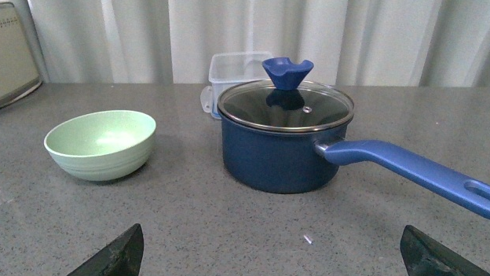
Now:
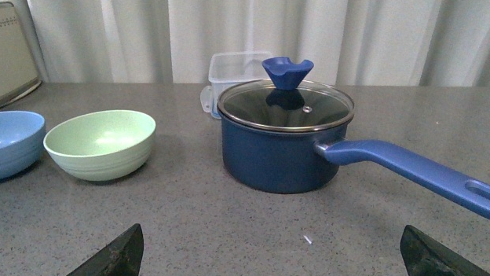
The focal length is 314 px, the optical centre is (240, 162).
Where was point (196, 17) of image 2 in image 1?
[196, 18]
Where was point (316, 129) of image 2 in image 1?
[315, 129]
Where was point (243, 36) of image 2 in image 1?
[243, 37]
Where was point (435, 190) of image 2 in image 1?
[434, 190]
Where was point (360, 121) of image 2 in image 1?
[359, 121]
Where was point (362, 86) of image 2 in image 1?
[362, 86]
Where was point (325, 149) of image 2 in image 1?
[325, 149]
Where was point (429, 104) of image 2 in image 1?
[429, 104]
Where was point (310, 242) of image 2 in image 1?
[310, 242]
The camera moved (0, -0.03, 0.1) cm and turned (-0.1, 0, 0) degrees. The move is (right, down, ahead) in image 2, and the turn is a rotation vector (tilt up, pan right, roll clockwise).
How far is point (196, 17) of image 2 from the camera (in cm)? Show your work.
In image 1: (196, 18)
Lens distortion: small
Without the rotation = (196, 18) rotated by (0.1, 0, 0) degrees = (196, 17)
Disparity in x = 196 − 196 = 0 px, too small to triangulate
Depth ≈ 68.5 cm
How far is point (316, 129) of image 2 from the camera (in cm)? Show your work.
In image 1: (315, 129)
Lens distortion: small
Without the rotation = (315, 129) rotated by (0.1, 0, 0) degrees = (315, 128)
Disparity in x = 315 − 316 = -1 px, too small to triangulate
Depth ≈ 32.6 cm
